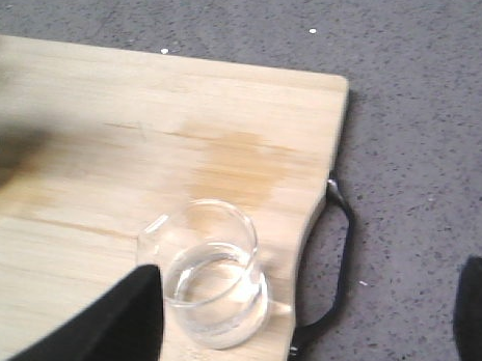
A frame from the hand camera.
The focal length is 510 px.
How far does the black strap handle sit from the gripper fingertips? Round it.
14 cm
